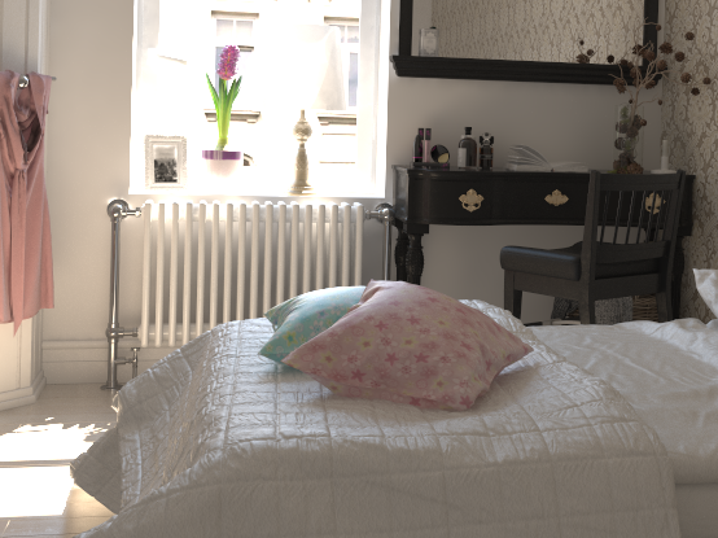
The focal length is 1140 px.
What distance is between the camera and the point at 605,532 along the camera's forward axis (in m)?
1.69

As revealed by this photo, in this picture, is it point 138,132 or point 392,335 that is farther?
point 138,132

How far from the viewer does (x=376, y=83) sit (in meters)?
4.62

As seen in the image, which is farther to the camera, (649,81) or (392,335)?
(649,81)

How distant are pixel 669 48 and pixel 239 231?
169 cm

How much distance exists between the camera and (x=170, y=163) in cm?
437

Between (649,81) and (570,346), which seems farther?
(649,81)

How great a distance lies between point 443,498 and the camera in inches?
67.2

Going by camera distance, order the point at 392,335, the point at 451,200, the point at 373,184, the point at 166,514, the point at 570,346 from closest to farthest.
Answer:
1. the point at 166,514
2. the point at 392,335
3. the point at 570,346
4. the point at 451,200
5. the point at 373,184

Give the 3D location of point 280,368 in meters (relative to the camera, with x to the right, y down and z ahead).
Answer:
(-0.15, 0.19, 2.28)

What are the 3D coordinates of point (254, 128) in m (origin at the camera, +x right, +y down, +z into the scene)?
(-0.41, -0.56, 4.57)

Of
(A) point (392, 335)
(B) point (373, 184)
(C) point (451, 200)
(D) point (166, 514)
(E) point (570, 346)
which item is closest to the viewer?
(D) point (166, 514)

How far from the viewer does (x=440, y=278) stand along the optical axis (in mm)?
4489

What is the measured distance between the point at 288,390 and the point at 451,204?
203 centimetres

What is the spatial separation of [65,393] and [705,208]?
239 centimetres

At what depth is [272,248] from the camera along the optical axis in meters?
4.39

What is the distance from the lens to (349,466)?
173 cm

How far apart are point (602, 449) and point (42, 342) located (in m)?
2.97

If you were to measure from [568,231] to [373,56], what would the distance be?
1.05 m

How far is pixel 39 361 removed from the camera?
14.0 feet

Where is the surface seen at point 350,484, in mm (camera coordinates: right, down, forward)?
(-10, 310, 1718)

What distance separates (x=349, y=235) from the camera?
4252 mm

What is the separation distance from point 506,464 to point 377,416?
28cm
